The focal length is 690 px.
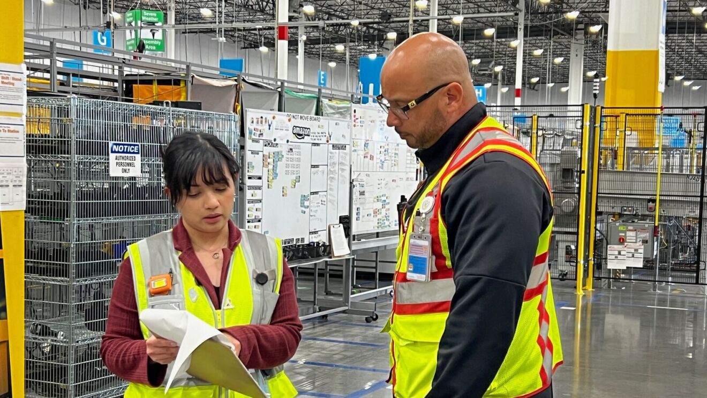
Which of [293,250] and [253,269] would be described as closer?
[253,269]

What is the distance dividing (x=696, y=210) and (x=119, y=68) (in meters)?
8.49

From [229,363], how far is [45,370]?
9.25ft

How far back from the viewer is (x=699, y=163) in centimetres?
1309

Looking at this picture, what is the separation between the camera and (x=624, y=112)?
1068 cm

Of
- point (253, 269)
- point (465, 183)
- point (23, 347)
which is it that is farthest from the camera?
point (23, 347)

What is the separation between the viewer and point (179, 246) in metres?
1.91

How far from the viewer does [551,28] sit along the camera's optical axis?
2488cm

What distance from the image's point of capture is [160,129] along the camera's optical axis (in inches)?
174

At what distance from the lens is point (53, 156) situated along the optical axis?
3963 mm

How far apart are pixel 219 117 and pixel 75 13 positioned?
21.9 metres

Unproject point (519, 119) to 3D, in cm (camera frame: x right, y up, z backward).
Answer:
(286, 137, -1185)

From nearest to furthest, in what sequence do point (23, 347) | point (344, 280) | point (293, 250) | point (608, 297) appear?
point (23, 347) → point (293, 250) → point (344, 280) → point (608, 297)

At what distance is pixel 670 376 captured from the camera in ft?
19.3

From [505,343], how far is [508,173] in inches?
13.6

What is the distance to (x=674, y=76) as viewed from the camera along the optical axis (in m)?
36.8

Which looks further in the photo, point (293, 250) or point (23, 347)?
point (293, 250)

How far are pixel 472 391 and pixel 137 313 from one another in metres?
0.98

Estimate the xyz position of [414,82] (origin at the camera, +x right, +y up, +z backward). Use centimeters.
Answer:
(14, 27, -160)

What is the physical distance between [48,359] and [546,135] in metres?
8.55

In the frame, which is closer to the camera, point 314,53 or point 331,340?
point 331,340

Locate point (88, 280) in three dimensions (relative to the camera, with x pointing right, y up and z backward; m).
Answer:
(-1.52, -0.47, -3.95)

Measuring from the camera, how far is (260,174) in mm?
6316
